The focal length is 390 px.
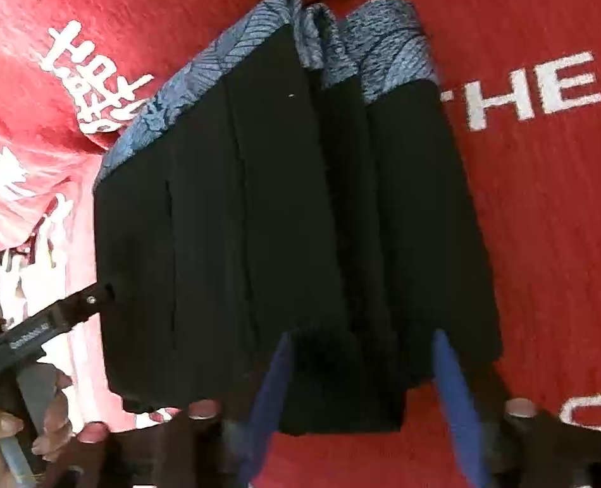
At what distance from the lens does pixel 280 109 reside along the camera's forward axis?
6.03 inches

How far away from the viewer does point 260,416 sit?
8.4 cm

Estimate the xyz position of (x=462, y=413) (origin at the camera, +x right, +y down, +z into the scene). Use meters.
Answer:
(0.036, 0.040, 0.079)

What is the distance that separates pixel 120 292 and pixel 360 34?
21.5 cm

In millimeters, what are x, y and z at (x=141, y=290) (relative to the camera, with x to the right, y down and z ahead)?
(-102, 29, 232)

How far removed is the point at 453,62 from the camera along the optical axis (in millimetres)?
159

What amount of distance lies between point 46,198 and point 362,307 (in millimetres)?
660

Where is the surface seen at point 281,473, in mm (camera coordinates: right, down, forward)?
(-17, 148, 222)

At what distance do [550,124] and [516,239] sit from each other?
5.0 centimetres

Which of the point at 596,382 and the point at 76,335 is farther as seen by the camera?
the point at 76,335

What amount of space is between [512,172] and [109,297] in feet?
0.805

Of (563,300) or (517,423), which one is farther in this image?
(563,300)

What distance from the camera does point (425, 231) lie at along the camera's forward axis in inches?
5.12

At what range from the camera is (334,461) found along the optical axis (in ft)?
0.637

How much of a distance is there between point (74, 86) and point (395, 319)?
0.386m

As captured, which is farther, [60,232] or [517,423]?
[60,232]

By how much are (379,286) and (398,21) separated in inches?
4.34

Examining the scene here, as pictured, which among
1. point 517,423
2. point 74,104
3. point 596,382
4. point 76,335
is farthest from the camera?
point 76,335

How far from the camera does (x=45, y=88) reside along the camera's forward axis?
1.114ft

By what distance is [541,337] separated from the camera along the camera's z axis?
0.422ft

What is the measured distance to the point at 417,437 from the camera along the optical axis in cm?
16.2

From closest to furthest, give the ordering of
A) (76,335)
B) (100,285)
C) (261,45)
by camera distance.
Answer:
1. (261,45)
2. (100,285)
3. (76,335)

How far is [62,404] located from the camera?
236mm
